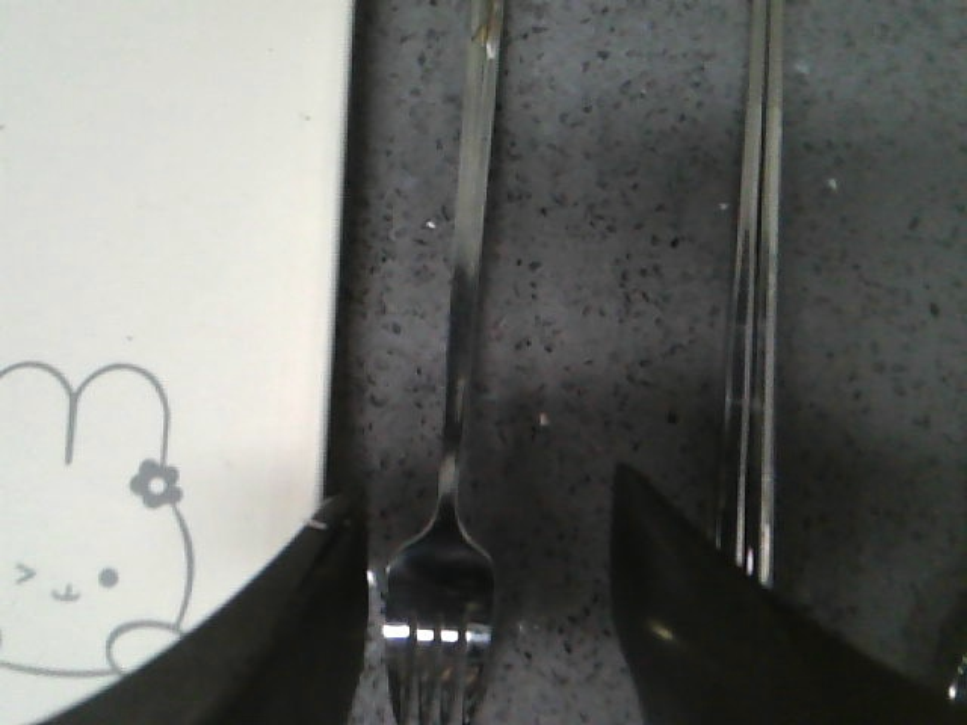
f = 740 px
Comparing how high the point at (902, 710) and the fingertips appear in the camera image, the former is lower.
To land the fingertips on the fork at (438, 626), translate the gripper 12 millimetres left, 44 millimetres down and 33 millimetres forward.
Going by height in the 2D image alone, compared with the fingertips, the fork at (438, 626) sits lower.
